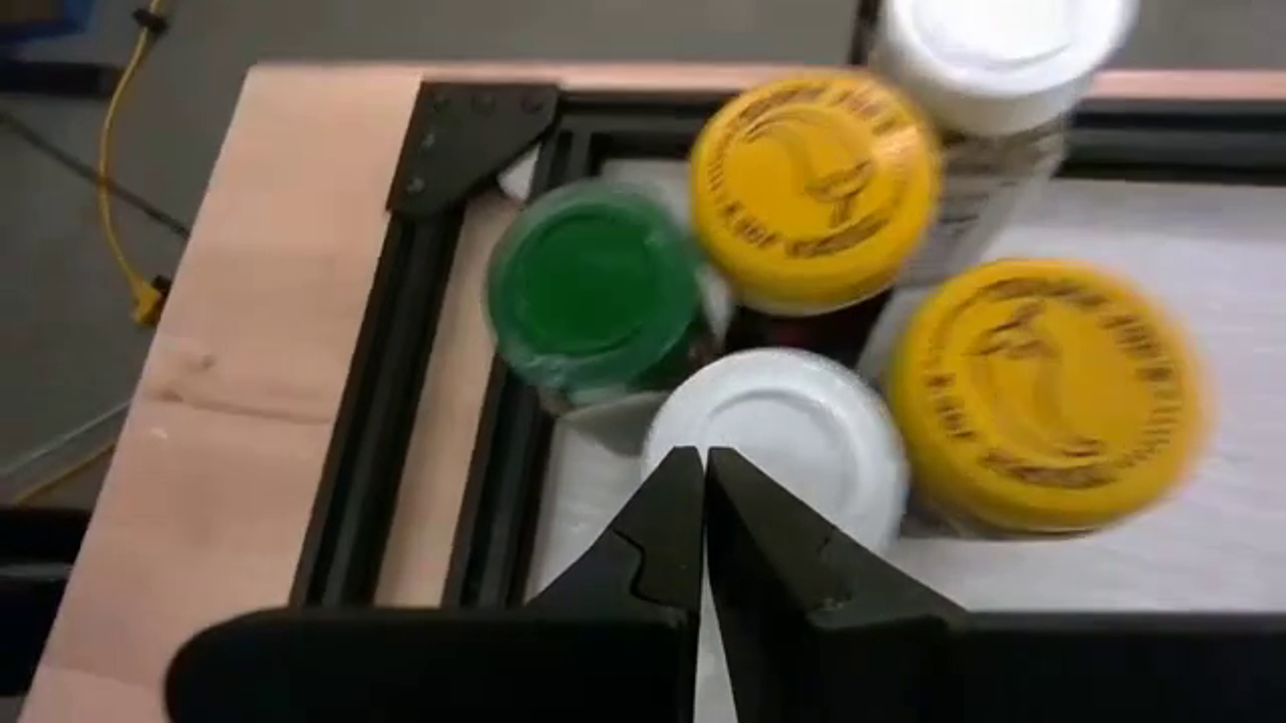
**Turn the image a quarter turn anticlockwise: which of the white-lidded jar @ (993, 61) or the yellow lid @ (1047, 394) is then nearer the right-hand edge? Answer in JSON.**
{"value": "the yellow lid"}

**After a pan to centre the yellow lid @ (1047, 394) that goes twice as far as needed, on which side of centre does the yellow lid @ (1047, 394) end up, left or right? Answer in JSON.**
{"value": "left"}

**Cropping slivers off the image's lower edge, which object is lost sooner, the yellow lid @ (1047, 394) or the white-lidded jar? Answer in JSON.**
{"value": "the yellow lid"}

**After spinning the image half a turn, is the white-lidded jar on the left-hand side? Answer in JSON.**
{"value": "yes"}

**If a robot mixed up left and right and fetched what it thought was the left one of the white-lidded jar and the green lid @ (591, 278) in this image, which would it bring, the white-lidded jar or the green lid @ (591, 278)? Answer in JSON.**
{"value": "the white-lidded jar"}

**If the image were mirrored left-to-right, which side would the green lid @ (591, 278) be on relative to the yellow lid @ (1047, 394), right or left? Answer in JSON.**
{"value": "right"}

